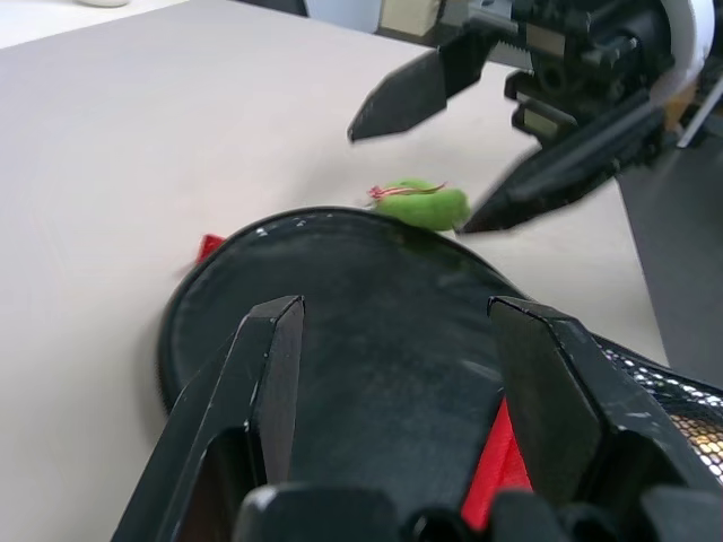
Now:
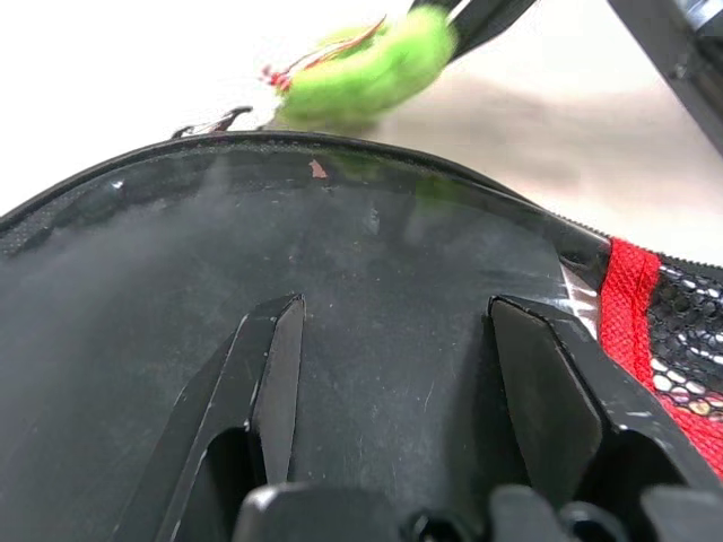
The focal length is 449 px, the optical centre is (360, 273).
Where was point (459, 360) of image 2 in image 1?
[461, 342]
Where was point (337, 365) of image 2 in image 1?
[402, 328]
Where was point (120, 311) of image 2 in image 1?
[303, 280]
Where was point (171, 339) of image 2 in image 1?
[326, 298]
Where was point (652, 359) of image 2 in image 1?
hidden
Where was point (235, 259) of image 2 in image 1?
[359, 273]
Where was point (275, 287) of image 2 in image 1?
[377, 290]
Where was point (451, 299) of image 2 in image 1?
[464, 317]
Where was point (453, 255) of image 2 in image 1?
[471, 298]
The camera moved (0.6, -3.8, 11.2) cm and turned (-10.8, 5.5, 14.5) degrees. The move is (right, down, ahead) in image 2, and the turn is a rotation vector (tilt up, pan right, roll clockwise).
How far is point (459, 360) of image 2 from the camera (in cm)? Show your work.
Match in image 1: (461, 342)
Lens distortion: small
With the camera's turn undone = (461, 342) rotated by (10.8, -5.5, -14.5) degrees = (419, 236)
Parallax in y = 236 - 360 = -124 px
Pixels from centre = 236 - 273 = -37 px
Depth = (focal length * move down - pixels from centre * move ahead) / parallax = (449 * (-3.8) - (-37) * 11.2) / (-124) = (-1706.2 - (-414.4)) / (-124) = -1291.8 / (-124) = 10.4 cm
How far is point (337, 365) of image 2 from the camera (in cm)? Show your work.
Match in image 1: (402, 328)
Lens distortion: small
With the camera's turn undone = (402, 328) rotated by (10.8, -5.5, -14.5) degrees = (361, 237)
Parallax in y = 237 - 365 = -128 px
Pixels from centre = 237 - 273 = -36 px
Depth = (focal length * move down - pixels from centre * move ahead) / parallax = (449 * (-3.8) - (-36) * 11.2) / (-128) = (-1706.2 - (-403.2)) / (-128) = -1303 / (-128) = 10.2 cm
